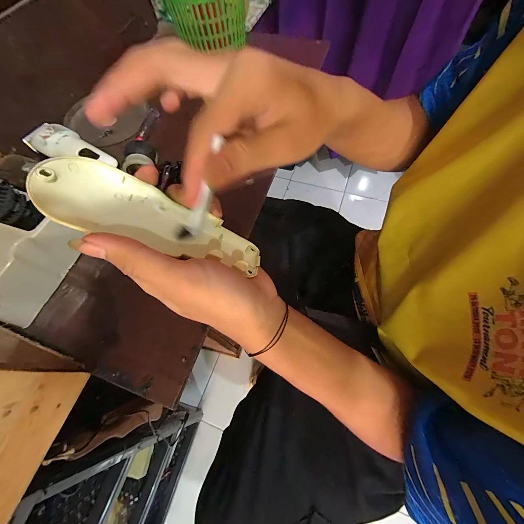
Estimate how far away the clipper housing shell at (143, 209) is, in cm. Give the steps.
Opposite edges: (26, 177), (259, 254)
True span ≈ 16.9 cm
Span in the image = √((259 - 26)² + (254 - 177)²) = 245 px
Focal length ≈ 250 px
Depth = focal length · true span / span in the image = 250 · 16.9 / 245 = 17.2 cm
